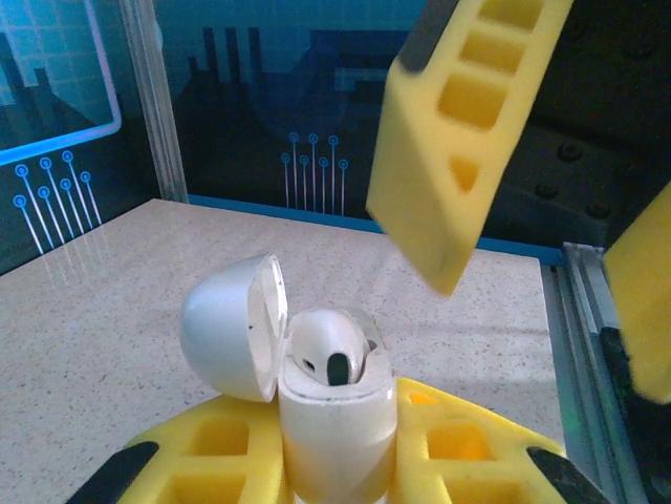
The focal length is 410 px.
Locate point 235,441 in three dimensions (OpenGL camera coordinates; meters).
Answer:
(-0.017, -0.032, -0.069)

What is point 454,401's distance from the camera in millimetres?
74

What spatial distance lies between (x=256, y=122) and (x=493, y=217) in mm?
438

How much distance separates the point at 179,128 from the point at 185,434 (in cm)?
81.7

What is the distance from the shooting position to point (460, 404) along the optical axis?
72 mm

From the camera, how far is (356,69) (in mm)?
628

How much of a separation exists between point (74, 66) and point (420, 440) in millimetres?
762

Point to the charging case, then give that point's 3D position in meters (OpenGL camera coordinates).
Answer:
(336,420), at (0.000, -0.025, -0.060)

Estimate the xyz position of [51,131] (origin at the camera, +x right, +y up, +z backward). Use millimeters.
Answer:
(-424, 179, -603)

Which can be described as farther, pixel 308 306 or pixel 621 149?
pixel 308 306

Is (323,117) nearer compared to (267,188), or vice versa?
(323,117)

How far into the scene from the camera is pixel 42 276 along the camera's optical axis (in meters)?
0.558

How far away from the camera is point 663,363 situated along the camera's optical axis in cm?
6.0

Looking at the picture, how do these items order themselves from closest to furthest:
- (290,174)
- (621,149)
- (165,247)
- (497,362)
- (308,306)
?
(621,149)
(497,362)
(308,306)
(165,247)
(290,174)

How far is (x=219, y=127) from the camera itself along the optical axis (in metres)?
0.755

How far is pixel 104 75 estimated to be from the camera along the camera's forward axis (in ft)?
2.198

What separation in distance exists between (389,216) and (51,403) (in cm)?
42.2

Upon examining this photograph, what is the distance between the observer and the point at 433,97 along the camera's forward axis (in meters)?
0.069
